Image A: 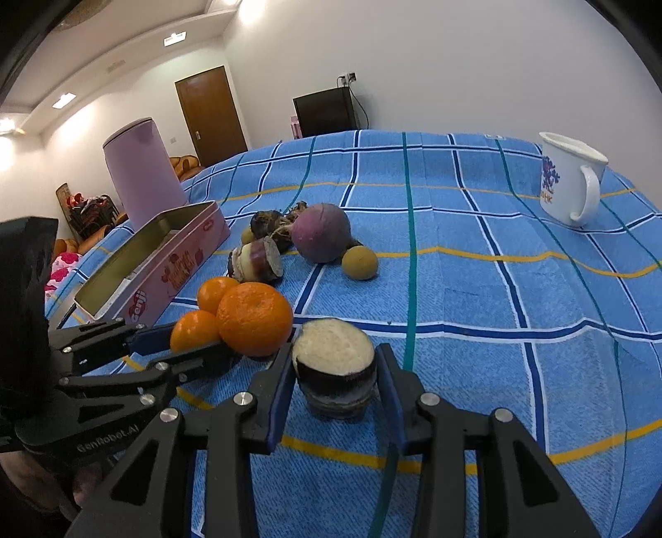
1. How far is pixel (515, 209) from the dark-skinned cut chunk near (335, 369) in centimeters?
28.2 cm
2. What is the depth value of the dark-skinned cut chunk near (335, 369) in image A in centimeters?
9.7 cm
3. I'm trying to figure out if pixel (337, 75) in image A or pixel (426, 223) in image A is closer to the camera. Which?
pixel (426, 223) in image A
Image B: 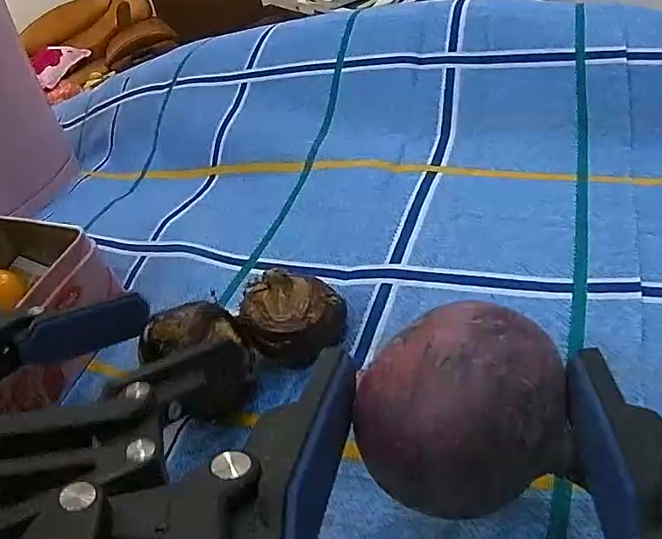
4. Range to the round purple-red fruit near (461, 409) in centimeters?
9.9 cm
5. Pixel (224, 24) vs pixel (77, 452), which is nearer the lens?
pixel (77, 452)
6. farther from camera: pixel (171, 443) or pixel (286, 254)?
pixel (286, 254)
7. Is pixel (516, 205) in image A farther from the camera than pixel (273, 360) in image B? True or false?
true
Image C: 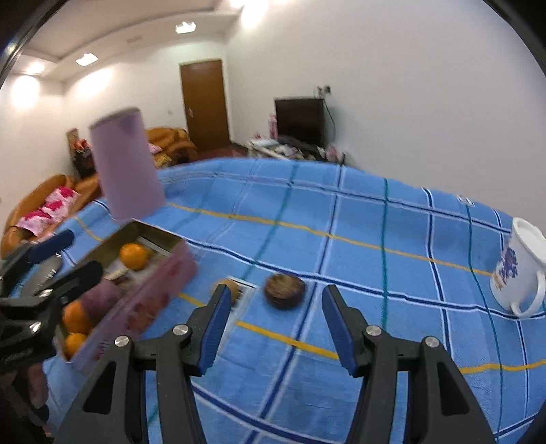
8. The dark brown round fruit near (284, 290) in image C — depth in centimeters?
18.9 cm
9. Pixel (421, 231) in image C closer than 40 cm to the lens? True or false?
true
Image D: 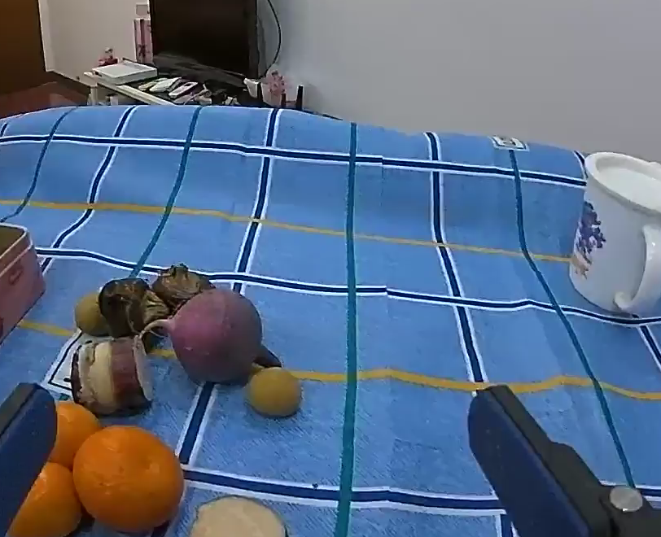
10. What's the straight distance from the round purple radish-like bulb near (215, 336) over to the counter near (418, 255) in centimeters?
19.9 cm
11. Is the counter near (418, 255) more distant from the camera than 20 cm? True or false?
true
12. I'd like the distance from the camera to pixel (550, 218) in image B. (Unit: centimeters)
22.3 cm
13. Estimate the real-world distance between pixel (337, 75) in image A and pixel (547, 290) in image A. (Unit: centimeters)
209.8 cm
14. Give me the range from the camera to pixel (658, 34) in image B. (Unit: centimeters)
23.5 cm
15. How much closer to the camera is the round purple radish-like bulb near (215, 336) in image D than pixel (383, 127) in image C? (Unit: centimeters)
89.3 cm
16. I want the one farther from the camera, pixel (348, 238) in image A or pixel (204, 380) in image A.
pixel (348, 238) in image A
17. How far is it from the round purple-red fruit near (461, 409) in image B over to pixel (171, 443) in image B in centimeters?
13.7 cm
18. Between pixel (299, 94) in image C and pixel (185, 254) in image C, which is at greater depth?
pixel (299, 94) in image C
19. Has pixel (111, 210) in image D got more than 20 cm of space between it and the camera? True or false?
true
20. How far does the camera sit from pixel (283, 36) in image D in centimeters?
176.6 cm
